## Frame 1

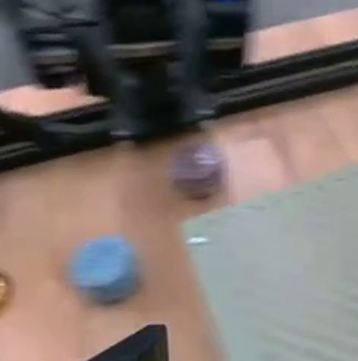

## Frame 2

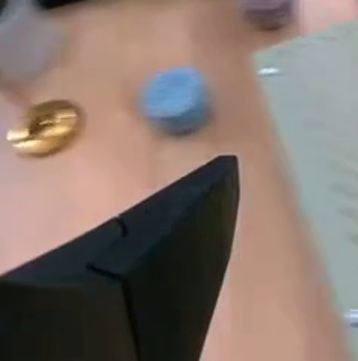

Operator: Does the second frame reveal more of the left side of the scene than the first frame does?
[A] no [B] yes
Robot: B
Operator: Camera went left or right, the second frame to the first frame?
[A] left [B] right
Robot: B
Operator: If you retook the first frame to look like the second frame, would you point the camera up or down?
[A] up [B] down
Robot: B
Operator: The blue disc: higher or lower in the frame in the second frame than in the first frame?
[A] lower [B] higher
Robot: B
